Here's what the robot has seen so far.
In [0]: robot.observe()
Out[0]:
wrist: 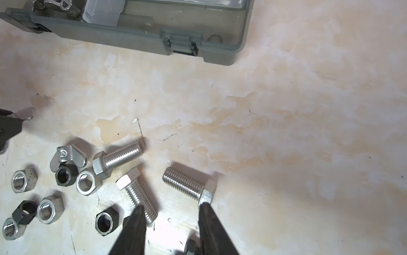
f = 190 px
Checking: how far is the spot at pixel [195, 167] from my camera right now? 20.1 cm
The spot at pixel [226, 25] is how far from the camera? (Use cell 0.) 20.5 cm
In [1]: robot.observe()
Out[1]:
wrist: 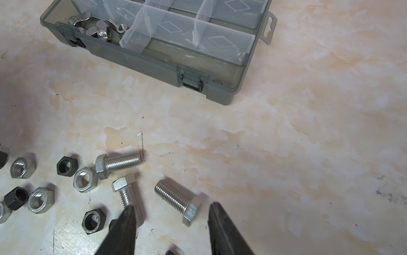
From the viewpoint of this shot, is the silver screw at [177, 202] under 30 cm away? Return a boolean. true
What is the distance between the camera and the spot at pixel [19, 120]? 23.7 cm
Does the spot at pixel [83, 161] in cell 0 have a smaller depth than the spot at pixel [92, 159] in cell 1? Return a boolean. true
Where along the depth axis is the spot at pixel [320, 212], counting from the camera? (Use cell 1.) 22.5 cm
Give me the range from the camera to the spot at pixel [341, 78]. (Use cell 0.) 19.8 cm
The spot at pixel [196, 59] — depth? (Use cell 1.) 27.0 cm
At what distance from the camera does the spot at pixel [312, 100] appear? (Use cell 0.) 19.8 cm
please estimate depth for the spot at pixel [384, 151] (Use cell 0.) 19.3 cm
